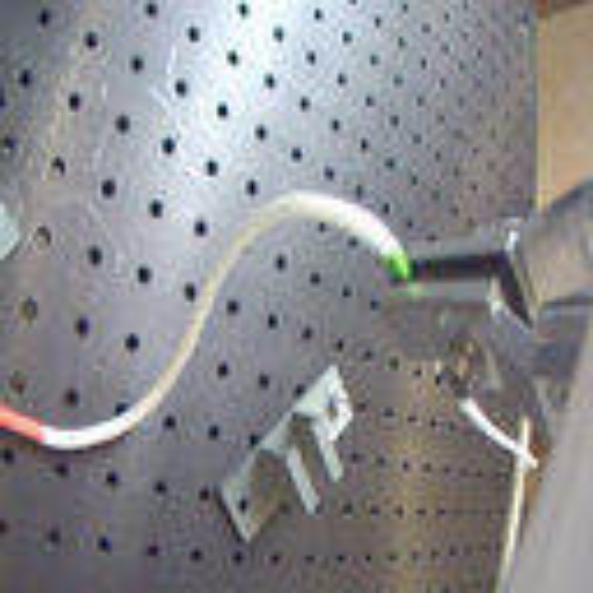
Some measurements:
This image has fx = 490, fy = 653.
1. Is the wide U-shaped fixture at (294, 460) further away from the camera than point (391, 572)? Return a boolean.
false
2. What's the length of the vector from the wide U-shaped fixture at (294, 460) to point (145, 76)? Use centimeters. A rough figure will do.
16 cm
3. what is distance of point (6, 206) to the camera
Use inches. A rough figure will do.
7 in
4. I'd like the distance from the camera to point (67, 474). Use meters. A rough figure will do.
0.20 m
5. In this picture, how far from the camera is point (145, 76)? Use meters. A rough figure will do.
0.22 m
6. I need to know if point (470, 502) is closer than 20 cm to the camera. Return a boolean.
false
